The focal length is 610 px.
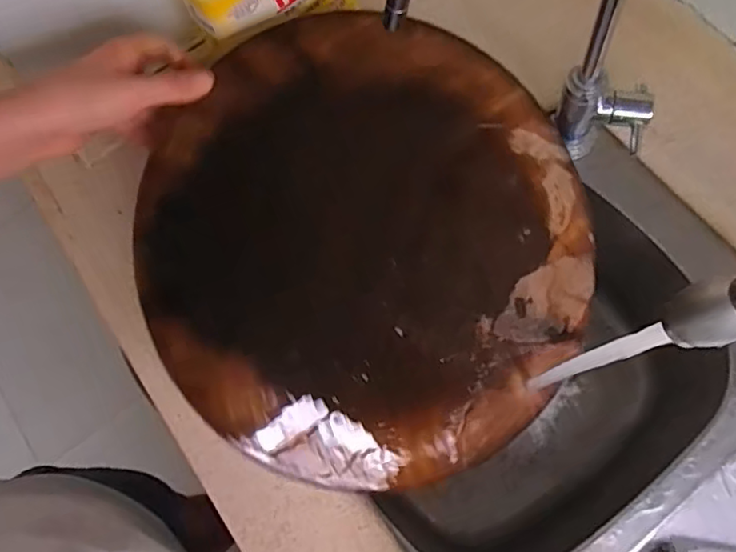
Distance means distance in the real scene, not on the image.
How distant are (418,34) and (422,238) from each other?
0.550 ft

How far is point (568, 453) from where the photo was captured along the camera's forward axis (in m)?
0.639

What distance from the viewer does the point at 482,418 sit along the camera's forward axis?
0.493 metres

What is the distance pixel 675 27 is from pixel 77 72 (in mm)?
505

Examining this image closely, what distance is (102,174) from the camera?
23.14 inches

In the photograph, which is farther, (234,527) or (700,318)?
(234,527)

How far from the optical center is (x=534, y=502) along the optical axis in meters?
0.619

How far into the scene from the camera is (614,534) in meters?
0.474

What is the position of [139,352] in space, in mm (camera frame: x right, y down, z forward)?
(-205, 68, 548)

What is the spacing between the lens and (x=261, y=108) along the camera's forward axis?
0.437m

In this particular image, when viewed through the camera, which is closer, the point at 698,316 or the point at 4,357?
the point at 698,316

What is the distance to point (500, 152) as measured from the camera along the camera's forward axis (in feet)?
1.658

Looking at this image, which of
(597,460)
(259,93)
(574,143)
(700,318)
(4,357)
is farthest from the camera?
(4,357)

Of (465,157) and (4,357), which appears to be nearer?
(465,157)

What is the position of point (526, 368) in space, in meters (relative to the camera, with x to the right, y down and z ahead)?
(0.132, 0.076, 0.505)

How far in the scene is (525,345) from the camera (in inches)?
19.97

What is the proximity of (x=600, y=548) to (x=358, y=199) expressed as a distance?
327 millimetres

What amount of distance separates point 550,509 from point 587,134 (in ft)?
1.206

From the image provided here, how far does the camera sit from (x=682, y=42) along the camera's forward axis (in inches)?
21.35

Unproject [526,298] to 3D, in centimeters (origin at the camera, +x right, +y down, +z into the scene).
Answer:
(13.4, 1.8, 51.1)

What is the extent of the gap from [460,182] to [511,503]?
0.342 meters

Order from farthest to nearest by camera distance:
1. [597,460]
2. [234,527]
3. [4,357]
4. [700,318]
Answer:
[4,357] → [597,460] → [234,527] → [700,318]

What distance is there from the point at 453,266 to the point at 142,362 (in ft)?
0.945
